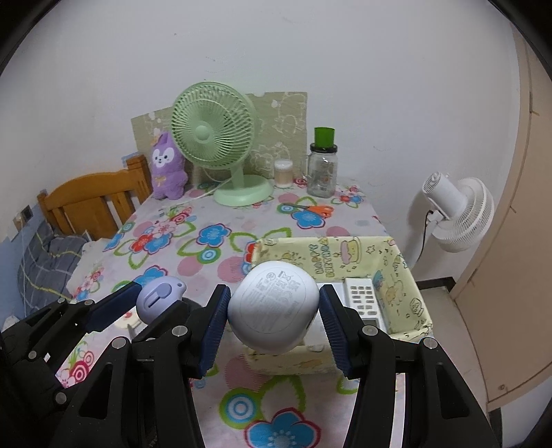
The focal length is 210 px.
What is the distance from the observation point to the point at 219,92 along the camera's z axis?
1.124 ft

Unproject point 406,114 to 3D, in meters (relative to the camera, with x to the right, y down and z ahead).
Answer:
(0.426, -0.392, 0.506)

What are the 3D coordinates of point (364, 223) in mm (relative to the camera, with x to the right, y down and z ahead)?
(210, -30, 464)

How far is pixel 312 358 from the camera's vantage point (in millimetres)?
161

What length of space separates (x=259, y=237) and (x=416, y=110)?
65.0 cm

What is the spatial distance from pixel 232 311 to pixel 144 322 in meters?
0.081

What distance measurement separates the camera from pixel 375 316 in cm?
25.0

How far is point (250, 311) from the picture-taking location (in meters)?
0.102

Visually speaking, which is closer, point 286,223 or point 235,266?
point 235,266

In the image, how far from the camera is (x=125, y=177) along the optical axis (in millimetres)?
627

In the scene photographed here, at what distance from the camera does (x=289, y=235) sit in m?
0.440

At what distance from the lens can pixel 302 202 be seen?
1.788 ft

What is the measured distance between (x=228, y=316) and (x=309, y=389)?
0.619ft

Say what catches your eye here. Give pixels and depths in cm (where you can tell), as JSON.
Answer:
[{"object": "green cap", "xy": [324, 137], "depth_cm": 46.9}, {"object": "white floor fan", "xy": [459, 210]}, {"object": "yellow patterned box", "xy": [407, 275], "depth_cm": 21.9}, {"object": "green desk fan", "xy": [214, 137], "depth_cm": 39.7}, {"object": "purple plush", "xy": [167, 169], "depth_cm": 55.9}, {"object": "white remote", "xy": [360, 296], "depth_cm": 27.8}]

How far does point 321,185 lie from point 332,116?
0.760ft

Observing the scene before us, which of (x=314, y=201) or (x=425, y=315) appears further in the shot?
(x=314, y=201)

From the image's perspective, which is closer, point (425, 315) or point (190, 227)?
point (425, 315)

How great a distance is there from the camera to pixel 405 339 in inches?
6.23
